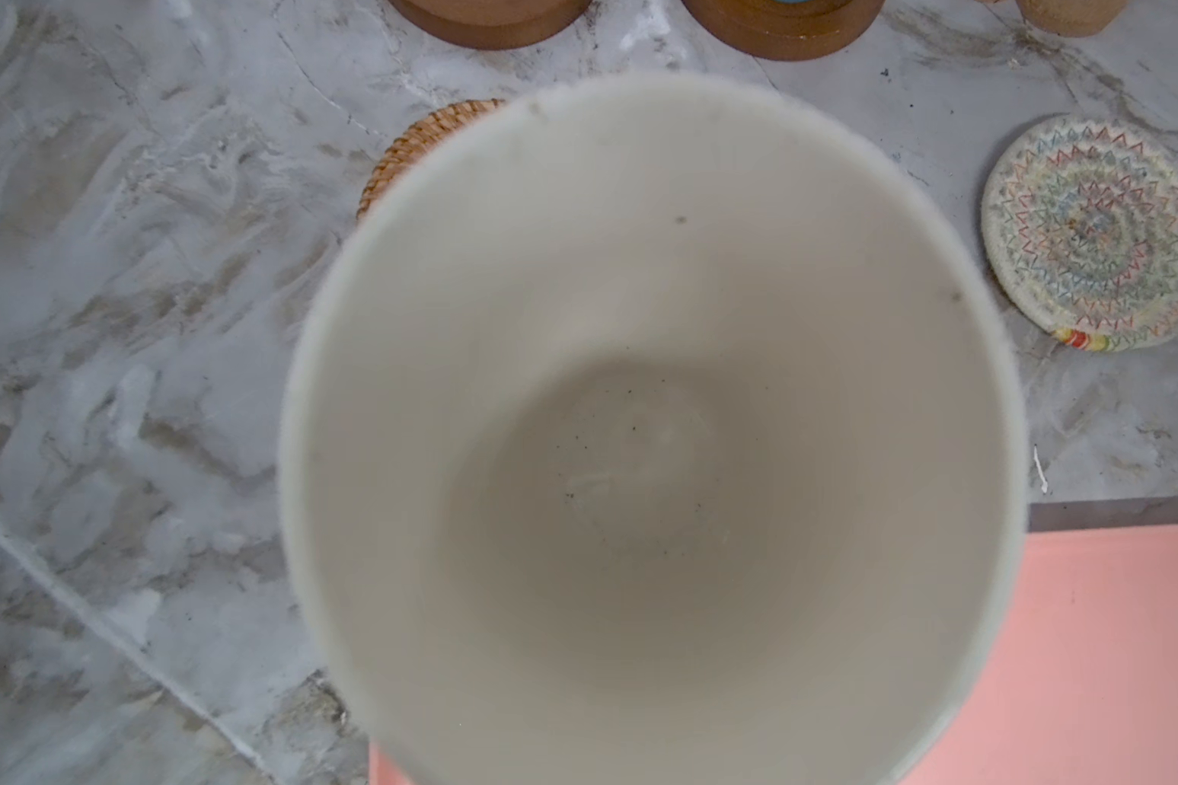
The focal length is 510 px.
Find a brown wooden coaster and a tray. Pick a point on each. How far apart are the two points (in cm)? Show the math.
Brown wooden coaster: pixel (774, 30), depth ≈ 22.6 cm
Tray: pixel (1155, 747), depth ≈ 20.6 cm
Gap in the image plane ≈ 32.1 cm
Depth gap = 22.6 - 20.6 = 2.0 cm
Straight-line distance = √(gap in the image plane² + depth gap²) = √(32.1² + 2.0²) = 32.2 cm
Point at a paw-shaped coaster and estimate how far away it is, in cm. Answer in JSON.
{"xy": [1068, 4], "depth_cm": 24.2}
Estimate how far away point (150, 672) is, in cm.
18.5
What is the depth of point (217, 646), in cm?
18.8
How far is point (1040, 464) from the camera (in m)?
0.219
